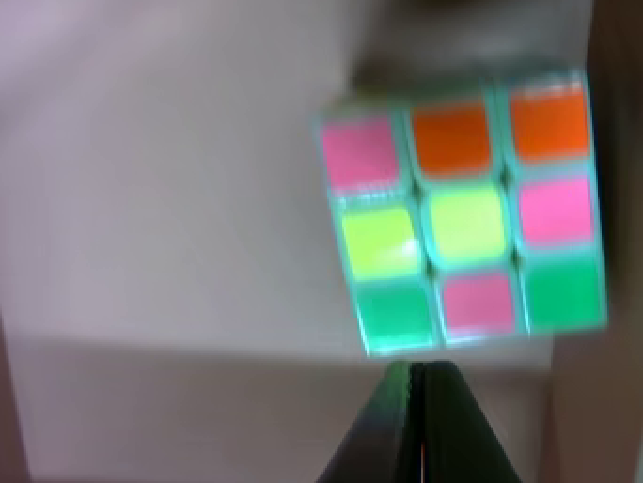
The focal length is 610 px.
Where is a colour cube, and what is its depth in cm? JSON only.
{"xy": [461, 173], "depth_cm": 12.7}
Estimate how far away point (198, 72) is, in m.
0.180
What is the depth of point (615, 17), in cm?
14.8
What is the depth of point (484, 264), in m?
0.133
